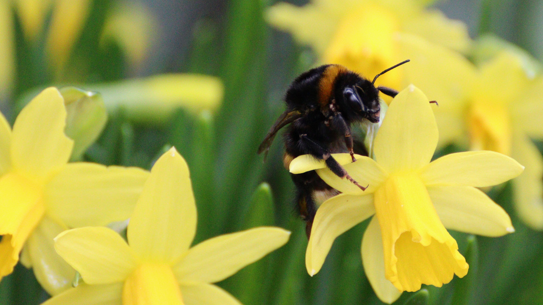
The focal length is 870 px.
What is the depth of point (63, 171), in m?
0.134
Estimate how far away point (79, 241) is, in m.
0.126
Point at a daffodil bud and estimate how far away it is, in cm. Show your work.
Pixel: (162, 96)
Edges: (92, 89), (222, 92)
Apparent size = √((222 - 92)² + (92 - 89)²) = 130 px
Physical size ≈ 3.0 cm
Depth = focal length · physical size / apparent size = 870 · 3.0 / 130 = 20.1 cm
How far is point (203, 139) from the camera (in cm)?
16.3
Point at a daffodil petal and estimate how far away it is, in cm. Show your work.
Pixel: (164, 212)
Edges: (155, 259), (175, 148)
Apparent size = √((175 - 155)² + (259 - 148)²) = 113 px
Physical size ≈ 1.7 cm
Depth = focal length · physical size / apparent size = 870 · 1.7 / 113 = 13.1 cm
